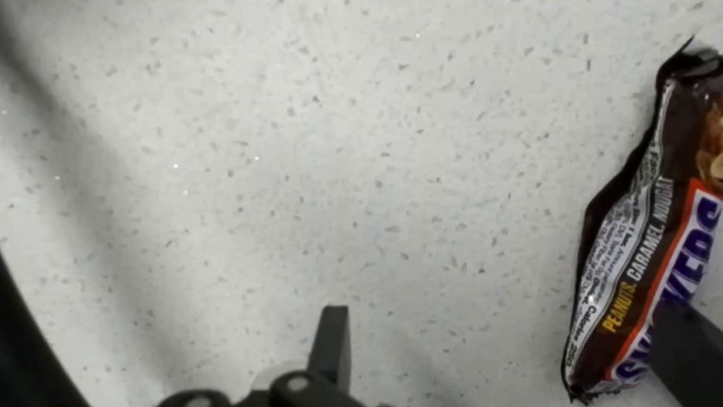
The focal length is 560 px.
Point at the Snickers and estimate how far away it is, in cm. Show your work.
Position in the image: (645, 237)
Endpoints: (601, 395), (701, 48)
Apparent size = √((701 − 601)² + (395 − 48)²) = 361 px
True size ≈ 11.9 cm
Distance = focal length × true size ÷ apparent size = 560 × 11.9 ÷ 361 = 18.5 cm
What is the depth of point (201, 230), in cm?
22.6
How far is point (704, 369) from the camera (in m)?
0.134
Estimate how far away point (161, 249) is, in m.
0.231
